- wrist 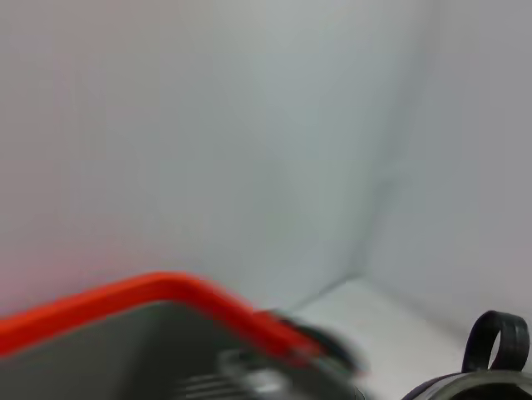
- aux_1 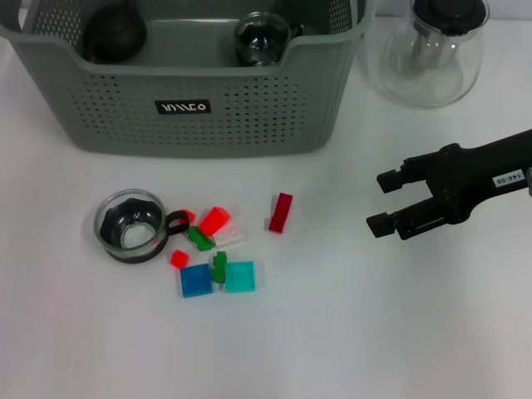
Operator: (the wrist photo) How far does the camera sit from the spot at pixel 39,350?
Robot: 35.8 centimeters
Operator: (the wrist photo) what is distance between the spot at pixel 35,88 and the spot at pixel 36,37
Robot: 2.9 centimeters
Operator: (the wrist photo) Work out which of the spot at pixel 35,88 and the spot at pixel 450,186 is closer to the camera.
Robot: the spot at pixel 35,88
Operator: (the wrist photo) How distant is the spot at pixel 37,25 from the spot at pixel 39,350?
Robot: 21.7 centimeters
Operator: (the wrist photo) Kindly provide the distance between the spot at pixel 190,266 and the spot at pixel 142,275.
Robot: 8.7 centimeters
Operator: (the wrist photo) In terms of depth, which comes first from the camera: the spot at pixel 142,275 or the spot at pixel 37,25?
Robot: the spot at pixel 37,25
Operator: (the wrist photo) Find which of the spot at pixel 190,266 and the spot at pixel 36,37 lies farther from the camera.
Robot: the spot at pixel 190,266
